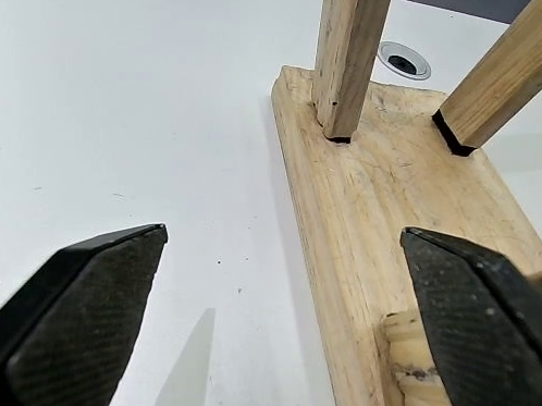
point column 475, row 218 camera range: 18.2 centimeters
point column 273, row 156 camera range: 21.0 centimeters
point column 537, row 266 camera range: 17.3 centimeters
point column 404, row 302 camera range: 13.8 centimeters
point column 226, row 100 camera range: 22.9 centimeters
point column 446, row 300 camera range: 7.2 centimeters
